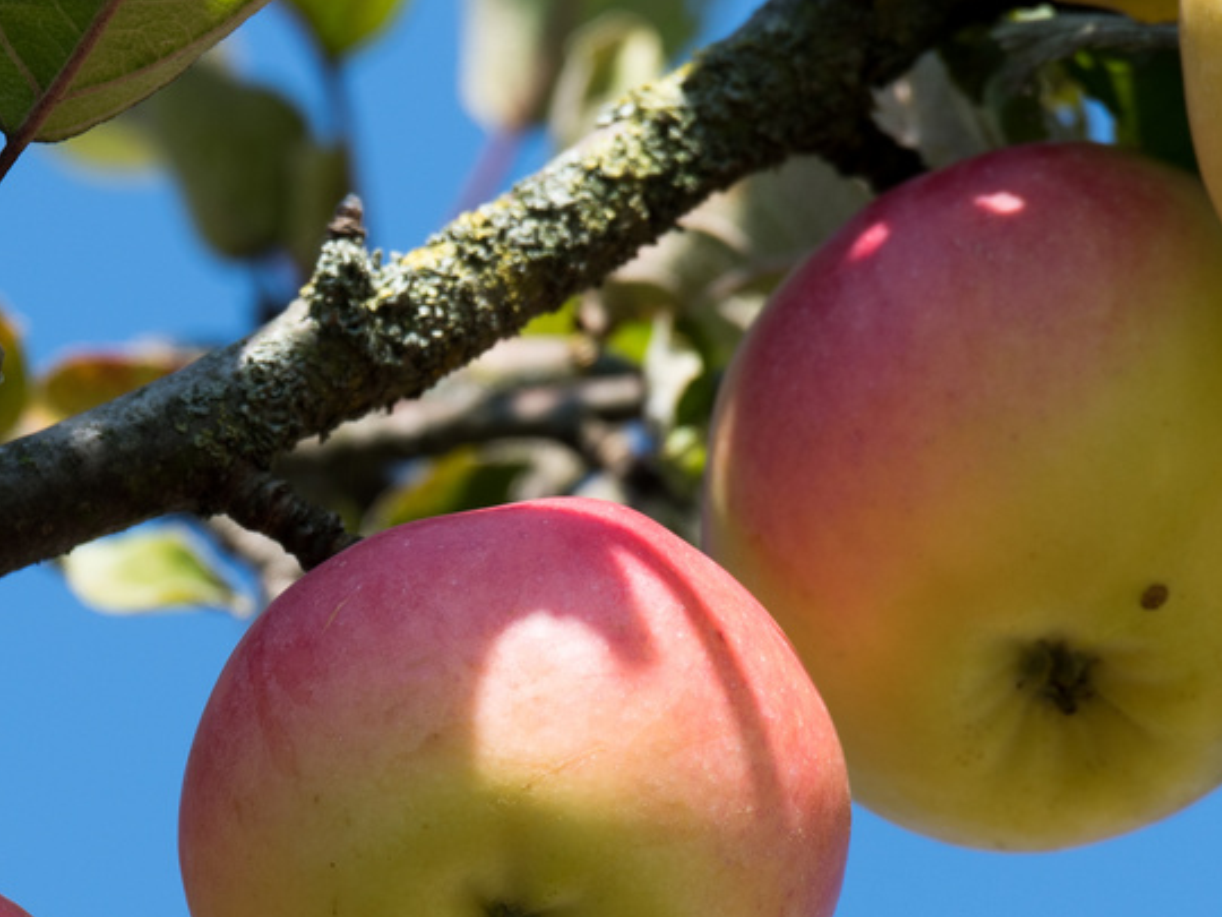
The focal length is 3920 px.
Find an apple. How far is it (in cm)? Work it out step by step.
Pixel: (1044, 494)
Opposite edges: (962, 164), (1132, 825)
Span in the image = √((1132 - 962)² + (825 - 164)²) = 683 px
Real span ≈ 6.1 cm
Depth = focal length × real span / span in the image = 3920 × 6.1 / 683 = 35.0 cm
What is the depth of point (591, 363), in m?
0.458
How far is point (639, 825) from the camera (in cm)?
32.4
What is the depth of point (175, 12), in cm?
32.7
